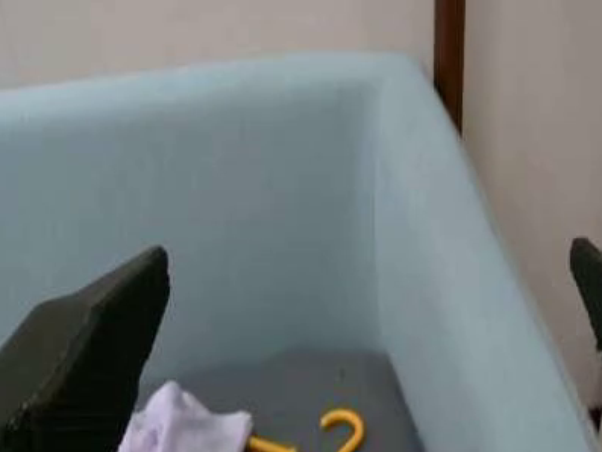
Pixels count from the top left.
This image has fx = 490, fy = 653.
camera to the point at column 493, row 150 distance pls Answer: 93.4 cm.
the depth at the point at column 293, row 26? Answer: 79.0 cm.
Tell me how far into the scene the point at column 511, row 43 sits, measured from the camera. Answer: 85.3 cm.
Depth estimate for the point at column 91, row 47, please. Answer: 77.4 cm.
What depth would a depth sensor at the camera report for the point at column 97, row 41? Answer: 77.2 cm.
